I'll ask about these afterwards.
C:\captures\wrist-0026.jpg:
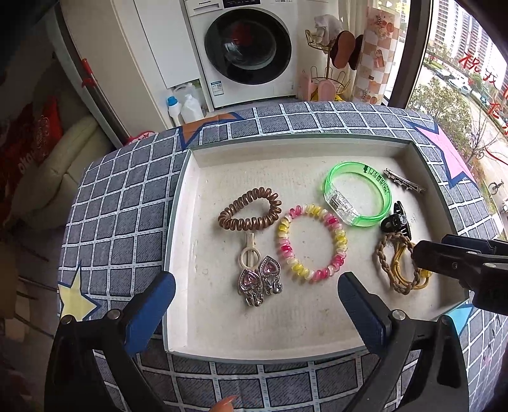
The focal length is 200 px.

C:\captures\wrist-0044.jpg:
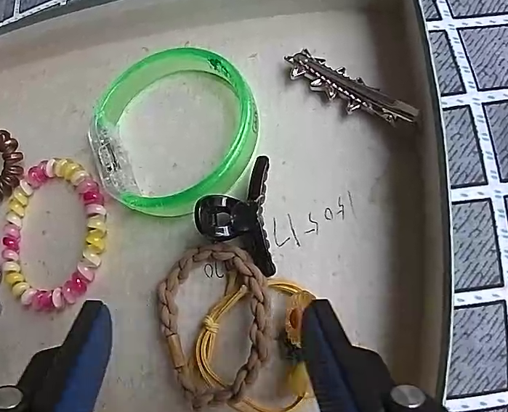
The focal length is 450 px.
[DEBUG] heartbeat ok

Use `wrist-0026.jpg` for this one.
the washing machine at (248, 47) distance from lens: 760 mm
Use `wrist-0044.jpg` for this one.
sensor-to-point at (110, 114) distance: 194 mm
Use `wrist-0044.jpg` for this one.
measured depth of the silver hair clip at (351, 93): 171 mm
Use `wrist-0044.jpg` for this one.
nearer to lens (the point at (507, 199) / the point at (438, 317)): the point at (438, 317)
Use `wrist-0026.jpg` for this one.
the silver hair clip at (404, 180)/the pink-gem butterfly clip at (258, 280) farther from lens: the silver hair clip
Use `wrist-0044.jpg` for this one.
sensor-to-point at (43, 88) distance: 226 mm
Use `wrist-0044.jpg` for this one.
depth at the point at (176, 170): 188 mm
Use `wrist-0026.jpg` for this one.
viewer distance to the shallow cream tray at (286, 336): 140 mm
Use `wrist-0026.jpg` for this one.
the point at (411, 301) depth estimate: 133 mm
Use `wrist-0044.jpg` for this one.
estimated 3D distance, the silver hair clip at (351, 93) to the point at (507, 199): 75 mm
